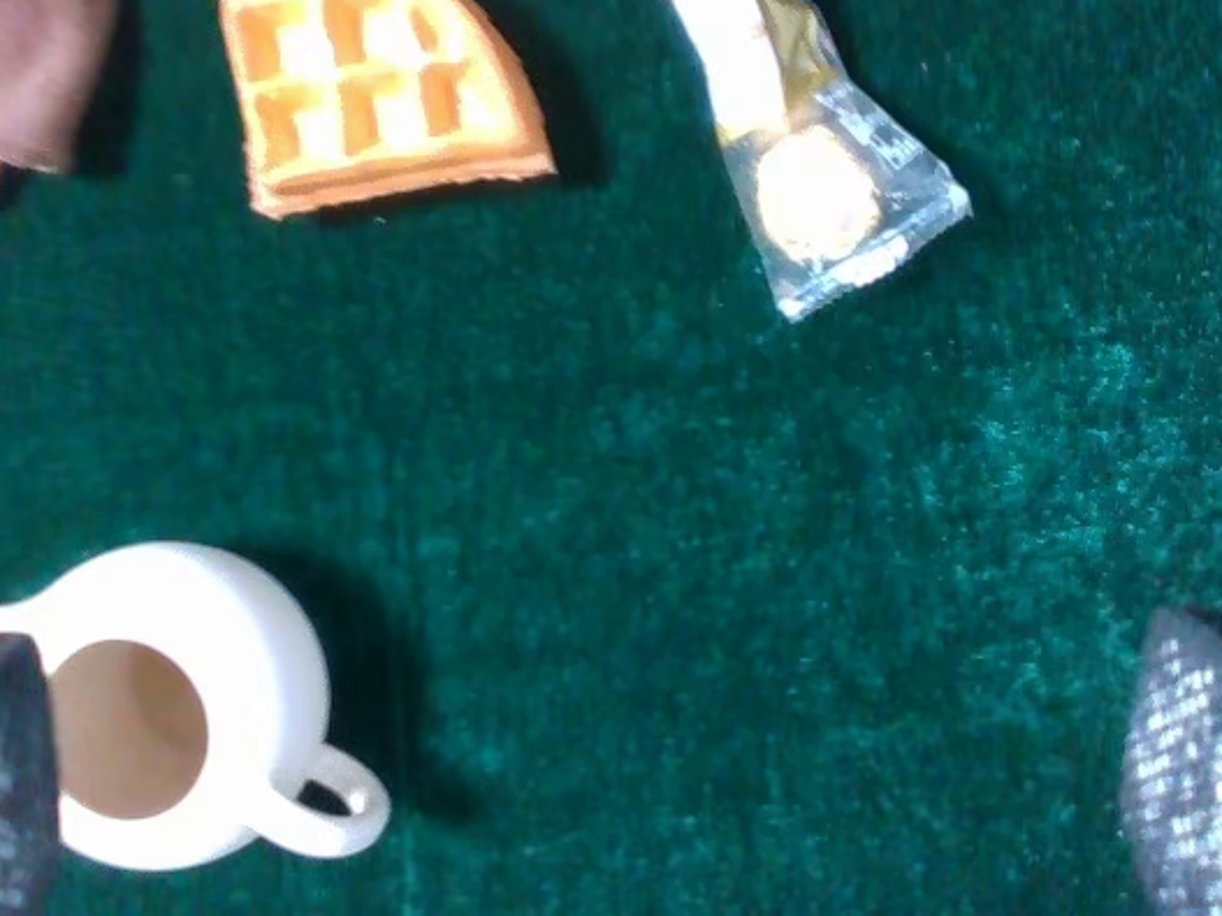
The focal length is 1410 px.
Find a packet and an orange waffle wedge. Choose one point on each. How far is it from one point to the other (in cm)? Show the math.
Packet: at (842, 191), depth ≈ 36.5 cm
Orange waffle wedge: at (383, 86), depth ≈ 37.8 cm
Gap in the image plane ≈ 12.3 cm
Depth gap = 37.8 - 36.5 = 1.3 cm
Straight-line distance = sqrt(gap in the image plane^2 + depth gap^2) = sqrt(12.3^2 + 1.3^2) = 12.4 cm
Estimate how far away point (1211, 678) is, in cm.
10.1
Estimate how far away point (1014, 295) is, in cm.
38.8
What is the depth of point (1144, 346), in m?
0.38
